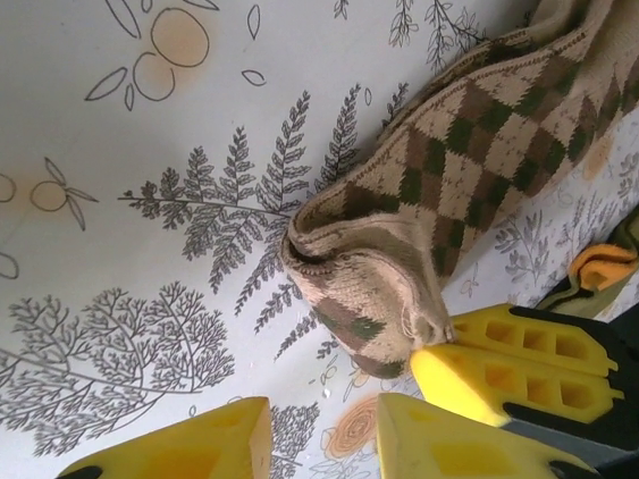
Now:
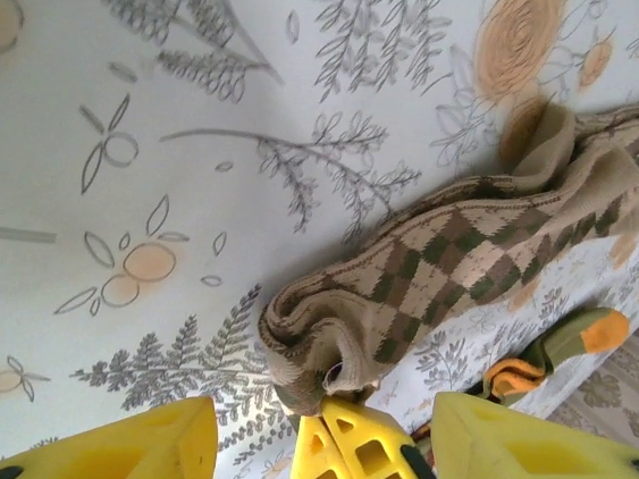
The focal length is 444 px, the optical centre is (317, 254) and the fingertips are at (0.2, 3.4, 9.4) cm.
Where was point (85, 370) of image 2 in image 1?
[134, 193]
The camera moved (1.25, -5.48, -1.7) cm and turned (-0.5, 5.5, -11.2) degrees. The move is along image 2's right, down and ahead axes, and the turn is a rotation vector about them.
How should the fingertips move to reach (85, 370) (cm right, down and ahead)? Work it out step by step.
Same point in image 1: (134, 193)
Lens distortion: small
Corrected for the turn = (134, 193) rotated by (0.5, -5.5, 11.2) degrees = (99, 146)
Parallax in y = 146 - 370 = -224 px
Pixels from centre = 146 - 254 = -108 px
Depth = (focal length * move down - pixels from centre * move ahead) / parallax = (444 * (-5.48) - (-108) * (-1.7)) / (-224) = (-2433.12 - 183.6) / (-224) = -2616.72 / (-224) = 11.7 cm
Right of the camera = (x - centre x) * depth / focal length = (85 - 317) * 11.7 / 444 = -6.1 cm
Down from the camera = (y - centre y) * depth / focal length = (370 - 254) * 11.7 / 444 = 3.1 cm
From the fingertips = (right, down, depth) - fingertips = (-6.1, 3.1, 11.7) - (0.2, 3.4, 9.4) = (-6.3, -0.3, 2.3) cm
Is that point where the fingertips would close? no
